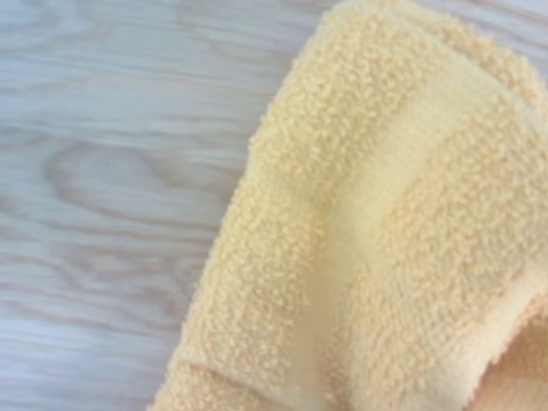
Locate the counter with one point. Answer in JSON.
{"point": [103, 171]}
